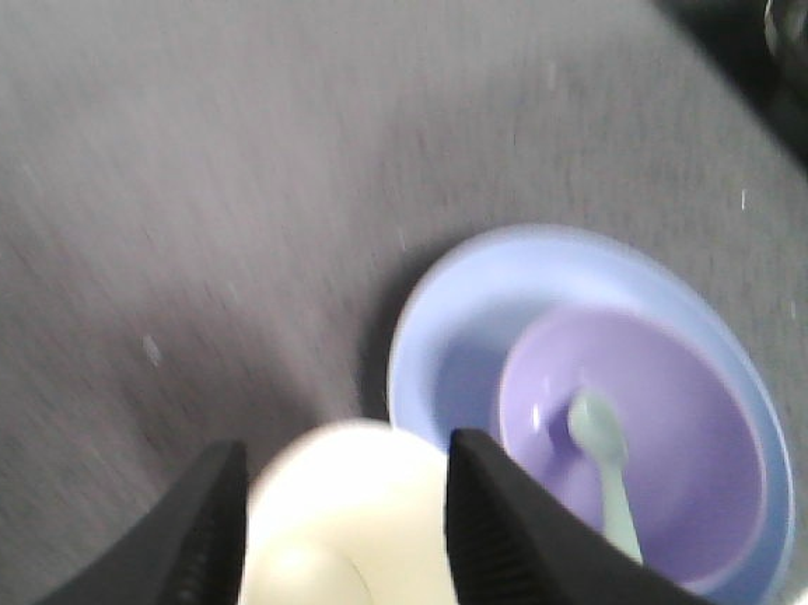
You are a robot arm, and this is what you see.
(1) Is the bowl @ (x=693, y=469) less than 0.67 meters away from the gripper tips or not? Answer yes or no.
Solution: Yes
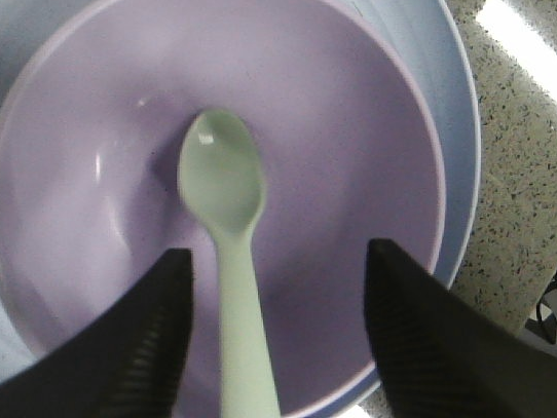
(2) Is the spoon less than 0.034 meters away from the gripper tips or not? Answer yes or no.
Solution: No
